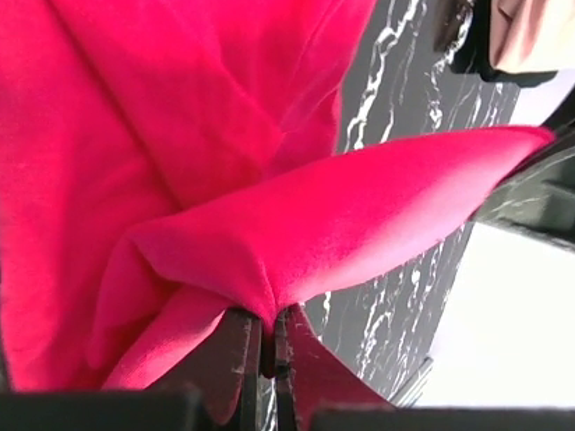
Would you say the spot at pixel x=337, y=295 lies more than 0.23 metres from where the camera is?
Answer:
yes
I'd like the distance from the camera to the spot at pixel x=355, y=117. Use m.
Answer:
around 0.343 metres
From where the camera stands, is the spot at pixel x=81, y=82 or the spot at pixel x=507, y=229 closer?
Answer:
the spot at pixel x=81, y=82
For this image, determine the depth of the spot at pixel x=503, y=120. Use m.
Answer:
around 0.643 metres
